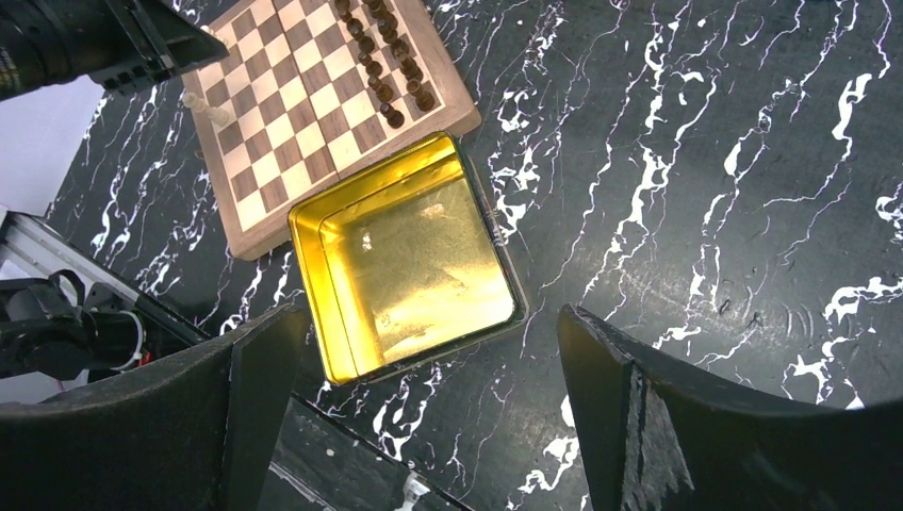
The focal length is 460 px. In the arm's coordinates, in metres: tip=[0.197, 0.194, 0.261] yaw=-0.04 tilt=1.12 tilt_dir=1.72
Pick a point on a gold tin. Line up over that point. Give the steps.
Gold tin: pixel (406, 268)
Spot straight below the gripper: (550, 341)
Offset right in the image ≈ -0.128 m
Offset up in the image ≈ 0.069 m
Image right, in the arm's axes = (cos(yaw), sin(yaw)) = (cos(-0.04), sin(-0.04)) = (0.999, -0.040)
Image up, in the arm's axes = (-sin(yaw), cos(yaw)) = (0.040, 0.999)
Move = offset right × image right + offset up × image up = -0.128 × (0.999, -0.040) + 0.069 × (0.040, 0.999) = (-0.125, 0.074) m
Goal = tip + move = (0.197, 0.194) + (-0.125, 0.074) = (0.072, 0.268) m
Length of the move = √((-0.125)² + 0.074²) = 0.145 m
Lined up to begin with (within 0.02 m)? 0.145 ≥ 0.02, so no
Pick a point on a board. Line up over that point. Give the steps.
Board: pixel (309, 133)
Spot straight below the gripper: (550, 341)
Offset right in the image ≈ -0.224 m
Offset up in the image ≈ 0.209 m
Image right, in the arm's axes = (cos(yaw), sin(yaw)) = (cos(-0.04), sin(-0.04)) = (0.999, -0.040)
Image up, in the arm's axes = (-sin(yaw), cos(yaw)) = (0.040, 0.999)
Move = offset right × image right + offset up × image up = -0.224 × (0.999, -0.040) + 0.209 × (0.040, 0.999) = (-0.215, 0.218) m
Goal = tip + move = (0.197, 0.194) + (-0.215, 0.218) = (-0.018, 0.412) m
Length of the move = √((-0.215)² + 0.218²) = 0.306 m
Lined up to begin with (within 0.02 m)? 0.306 ≥ 0.02, so no
